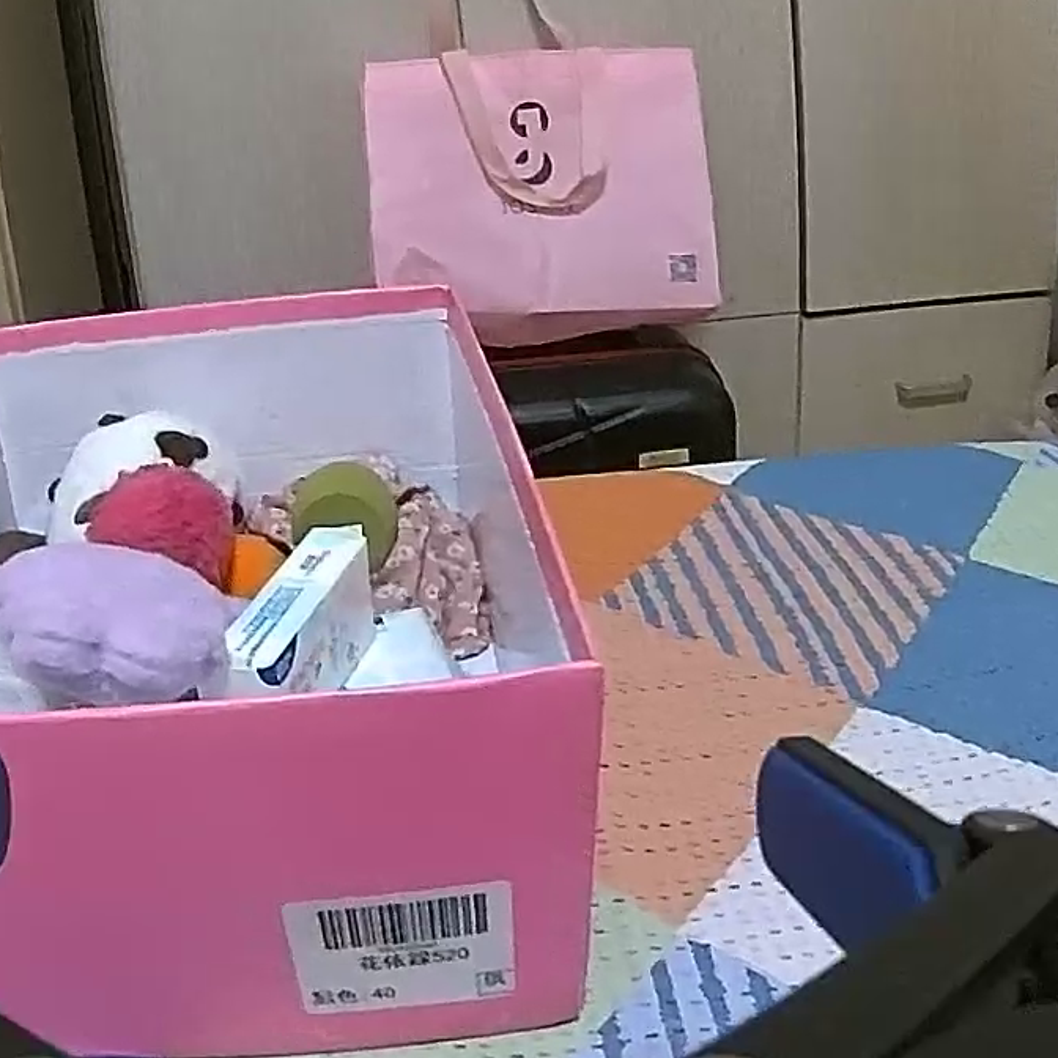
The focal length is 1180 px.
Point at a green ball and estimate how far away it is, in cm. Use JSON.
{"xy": [344, 504], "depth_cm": 43.4}
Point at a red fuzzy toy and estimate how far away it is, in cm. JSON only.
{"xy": [162, 520], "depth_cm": 38.7}
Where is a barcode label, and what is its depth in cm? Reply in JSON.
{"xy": [403, 945], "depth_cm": 24.9}
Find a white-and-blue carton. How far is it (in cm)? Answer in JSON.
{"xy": [304, 622], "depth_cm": 35.2}
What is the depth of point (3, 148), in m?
1.264
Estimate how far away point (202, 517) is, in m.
0.402
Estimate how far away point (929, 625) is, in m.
0.412
